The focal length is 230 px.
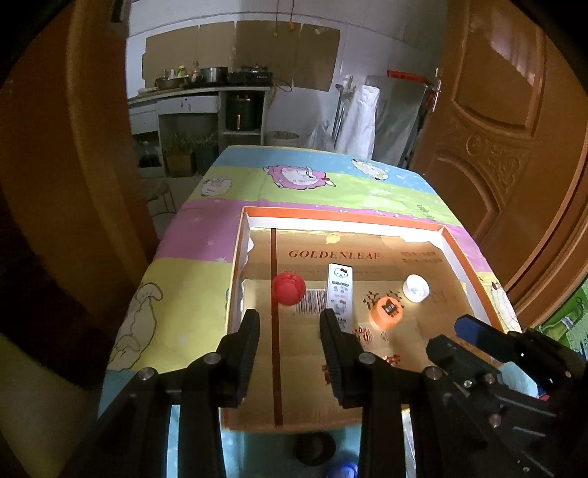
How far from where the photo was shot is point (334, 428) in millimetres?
124

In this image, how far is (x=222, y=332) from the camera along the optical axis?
7.15 inches

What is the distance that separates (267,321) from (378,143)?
5.647 ft

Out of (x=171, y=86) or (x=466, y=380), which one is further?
(x=171, y=86)

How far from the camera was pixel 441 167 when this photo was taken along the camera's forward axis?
75.9 cm

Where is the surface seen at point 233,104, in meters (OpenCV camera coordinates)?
(-0.418, -1.111, 1.330)

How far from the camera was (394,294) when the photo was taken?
0.733ft

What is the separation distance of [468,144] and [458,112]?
6.56 inches

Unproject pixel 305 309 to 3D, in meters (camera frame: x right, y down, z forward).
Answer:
(0.013, 0.048, 0.201)

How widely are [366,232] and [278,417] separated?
24.5 centimetres

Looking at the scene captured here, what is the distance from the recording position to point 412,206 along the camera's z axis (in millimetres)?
393

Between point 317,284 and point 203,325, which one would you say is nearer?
point 203,325

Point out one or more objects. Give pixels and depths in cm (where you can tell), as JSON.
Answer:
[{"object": "counter", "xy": [201, 90], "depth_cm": 113.5}, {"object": "white wall", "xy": [368, 43]}, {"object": "pastel sheep-print cloth", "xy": [331, 183], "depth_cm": 39.8}]

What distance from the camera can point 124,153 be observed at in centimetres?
15.2

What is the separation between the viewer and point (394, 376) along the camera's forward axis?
65 millimetres

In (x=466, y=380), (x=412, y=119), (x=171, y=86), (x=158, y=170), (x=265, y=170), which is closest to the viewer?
(x=466, y=380)

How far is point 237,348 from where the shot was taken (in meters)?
0.085

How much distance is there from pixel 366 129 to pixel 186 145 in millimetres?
1388
